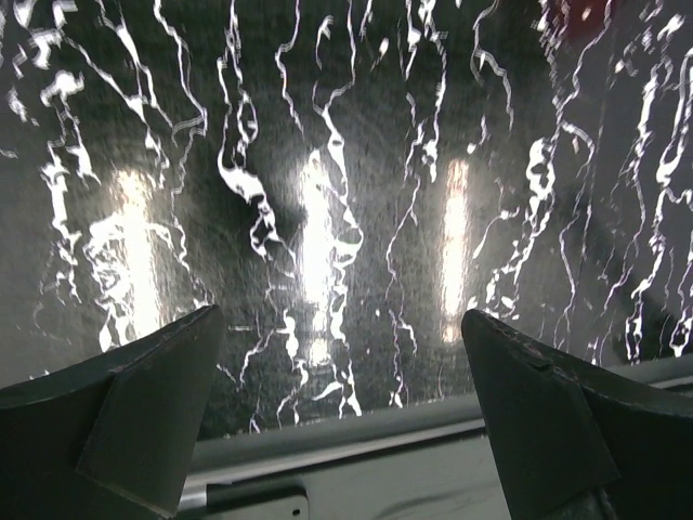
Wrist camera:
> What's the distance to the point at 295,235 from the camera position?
roughly 10.8 inches
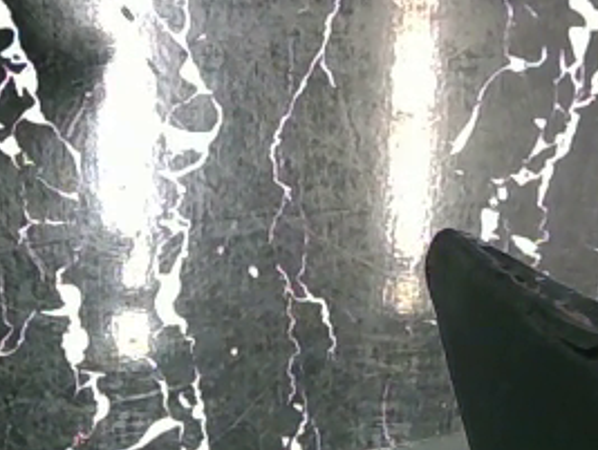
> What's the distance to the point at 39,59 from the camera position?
roughly 9.9 inches
